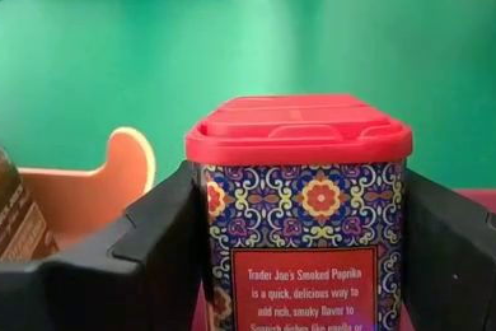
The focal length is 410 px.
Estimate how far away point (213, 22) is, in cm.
46.4
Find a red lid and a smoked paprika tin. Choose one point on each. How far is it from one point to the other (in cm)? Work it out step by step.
Red lid: at (317, 129), depth ≈ 7.9 cm
Smoked paprika tin: at (296, 157), depth ≈ 7.6 cm
Difference in the image plane ≈ 0.7 cm
Depth difference = 7.9 − 7.6 = 0.3 cm
Total distance = √(difference in the image plane² + depth difference²) = √(0.7² + 0.3²) = 0.8 cm
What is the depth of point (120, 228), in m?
0.068
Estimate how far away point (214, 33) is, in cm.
44.1
